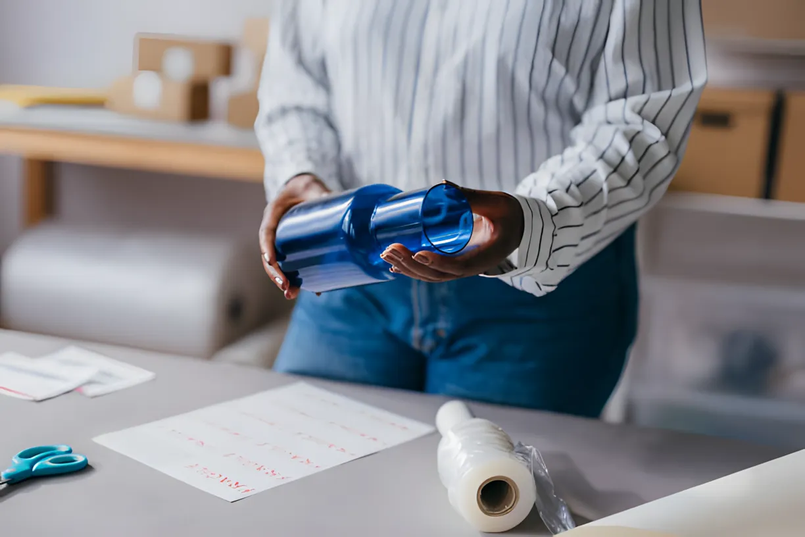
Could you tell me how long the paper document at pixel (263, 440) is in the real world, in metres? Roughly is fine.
0.3m.
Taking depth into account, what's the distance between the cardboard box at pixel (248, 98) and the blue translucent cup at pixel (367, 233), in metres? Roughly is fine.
1.4m.
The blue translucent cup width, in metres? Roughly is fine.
0.1m.
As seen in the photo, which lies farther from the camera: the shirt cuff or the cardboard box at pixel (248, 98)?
The cardboard box.
